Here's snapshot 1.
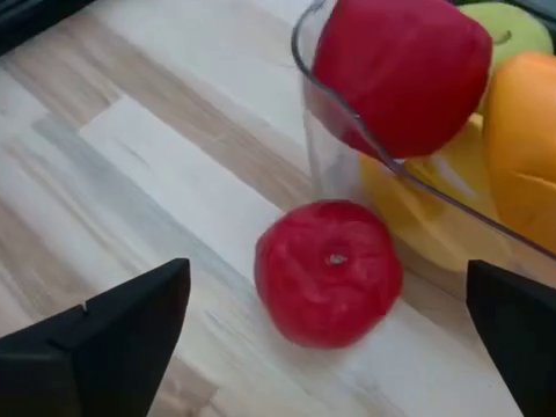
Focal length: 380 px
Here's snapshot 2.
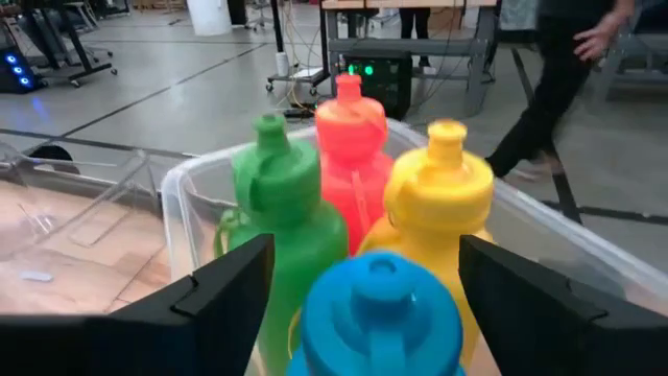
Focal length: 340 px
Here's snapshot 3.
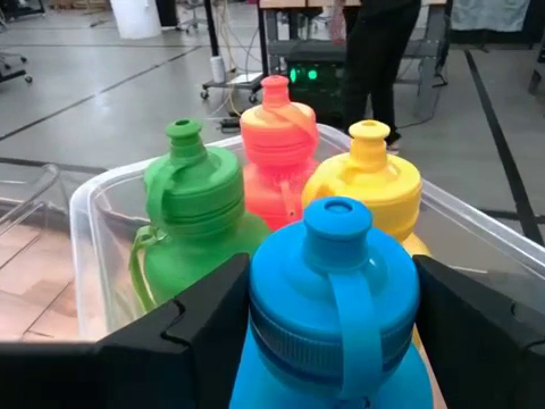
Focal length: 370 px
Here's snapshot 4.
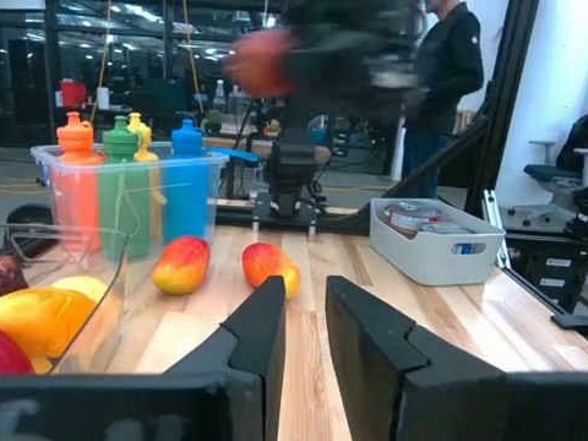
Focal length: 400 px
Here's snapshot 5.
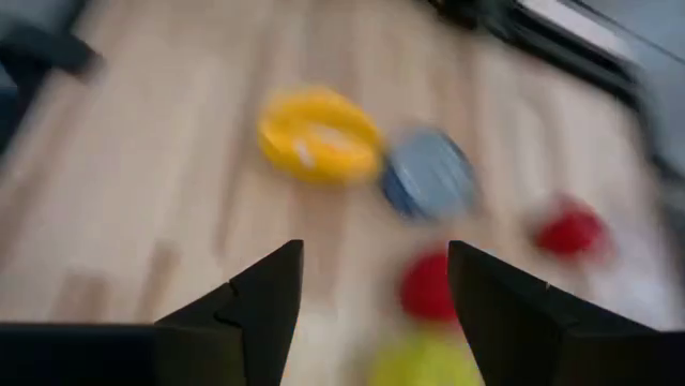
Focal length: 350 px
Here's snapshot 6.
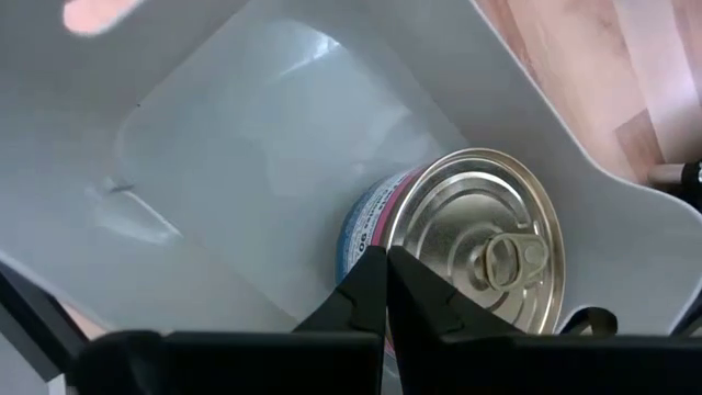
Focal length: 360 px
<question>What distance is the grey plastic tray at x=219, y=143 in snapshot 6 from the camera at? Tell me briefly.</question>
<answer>About 15.3cm from the camera.</answer>
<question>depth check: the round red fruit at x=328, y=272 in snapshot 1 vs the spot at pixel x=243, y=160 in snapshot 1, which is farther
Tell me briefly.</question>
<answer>The spot at pixel x=243, y=160 in snapshot 1, I'd say.</answer>
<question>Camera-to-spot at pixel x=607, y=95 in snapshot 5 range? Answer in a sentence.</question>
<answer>It's about 56.8cm away.</answer>
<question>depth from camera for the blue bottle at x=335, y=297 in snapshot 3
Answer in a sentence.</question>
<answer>It's roughly 8.2cm from the lens.</answer>
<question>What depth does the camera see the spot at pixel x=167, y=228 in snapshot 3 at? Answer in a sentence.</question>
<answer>It's roughly 17.9cm from the lens.</answer>
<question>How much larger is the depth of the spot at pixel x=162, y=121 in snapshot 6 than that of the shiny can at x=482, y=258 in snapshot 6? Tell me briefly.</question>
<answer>2.3cm behind.</answer>
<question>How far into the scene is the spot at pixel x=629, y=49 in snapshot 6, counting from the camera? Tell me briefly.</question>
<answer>Maybe 21.0cm.</answer>
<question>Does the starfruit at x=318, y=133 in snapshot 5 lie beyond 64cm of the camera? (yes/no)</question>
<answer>no</answer>
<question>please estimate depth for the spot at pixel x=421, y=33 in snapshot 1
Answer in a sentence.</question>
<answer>It's roughly 11.7cm from the lens.</answer>
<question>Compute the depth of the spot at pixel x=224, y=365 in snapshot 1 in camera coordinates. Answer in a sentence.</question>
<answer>It's about 18.5cm away.</answer>
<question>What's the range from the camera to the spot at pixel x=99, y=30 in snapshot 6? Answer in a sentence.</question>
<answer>It's about 13.7cm away.</answer>
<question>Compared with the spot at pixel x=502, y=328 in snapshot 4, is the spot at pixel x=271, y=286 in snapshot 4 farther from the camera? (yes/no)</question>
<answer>no</answer>
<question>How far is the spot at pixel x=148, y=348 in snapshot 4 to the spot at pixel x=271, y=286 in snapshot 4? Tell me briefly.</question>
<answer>approx 34.0cm</answer>
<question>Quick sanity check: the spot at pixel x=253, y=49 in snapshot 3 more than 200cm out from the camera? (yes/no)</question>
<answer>yes</answer>
